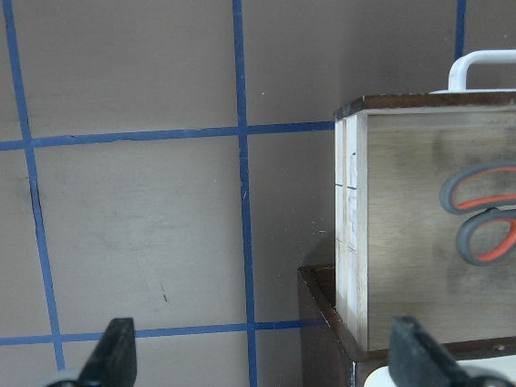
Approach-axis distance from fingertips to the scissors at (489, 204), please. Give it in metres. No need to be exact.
I'd say 0.22 metres.
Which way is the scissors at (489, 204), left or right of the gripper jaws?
Looks like right.
